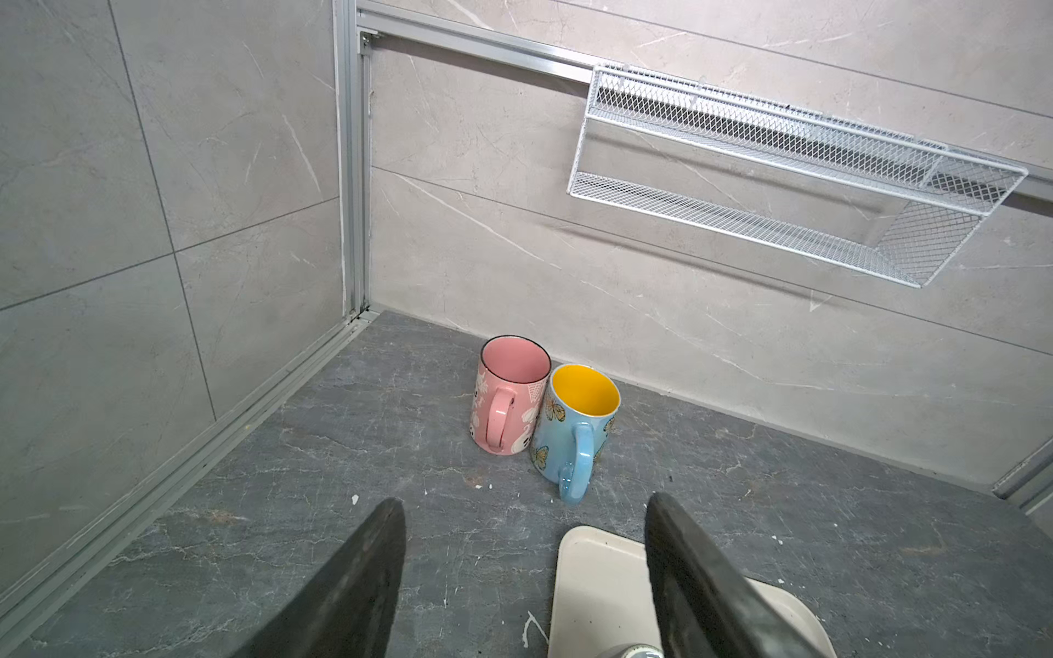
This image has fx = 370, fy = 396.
Tell me whether the beige tray at pixel (605,620) needs to go down or up in the image to reach the handle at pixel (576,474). Answer: up
In the robot's view, is the pink ceramic mug at pixel (513,359) narrower than 0.2 meters? Yes or no? Answer: yes
I need to know whether the blue butterfly mug at pixel (583,398) is narrow enough for fingers that open to 0.2 meters. Is it? Yes or no? Answer: yes
In the image, should the blue butterfly mug at pixel (583,398) move up or down to reach the beige tray at pixel (605,620)? Answer: down
